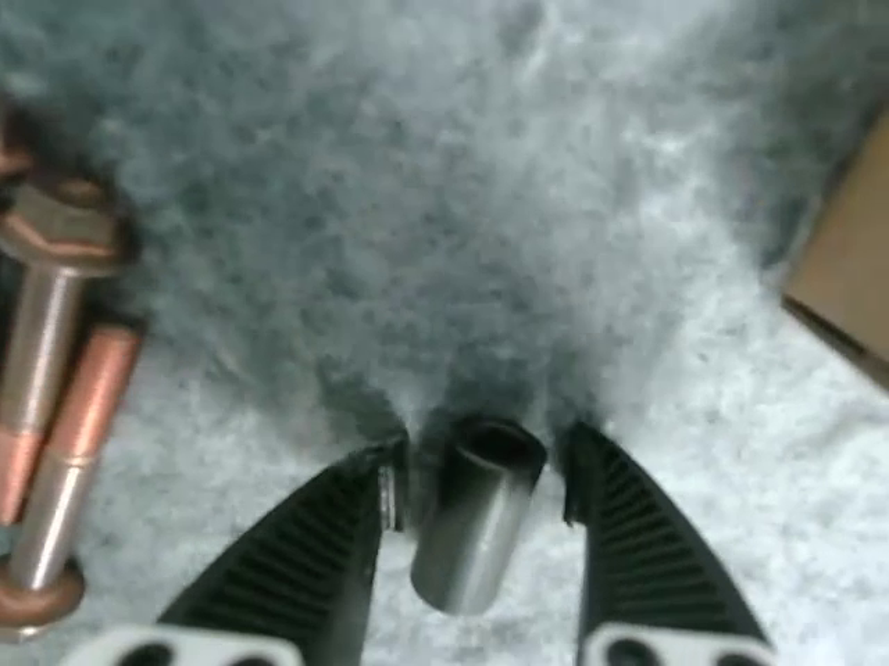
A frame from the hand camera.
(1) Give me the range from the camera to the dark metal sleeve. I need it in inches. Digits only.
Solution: 4.1
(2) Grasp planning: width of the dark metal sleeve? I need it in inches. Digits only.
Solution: 0.6
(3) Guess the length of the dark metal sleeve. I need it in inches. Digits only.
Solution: 1.4
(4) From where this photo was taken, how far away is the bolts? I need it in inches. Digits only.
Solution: 4.2
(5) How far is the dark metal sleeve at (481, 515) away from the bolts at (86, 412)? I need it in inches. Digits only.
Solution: 2.7
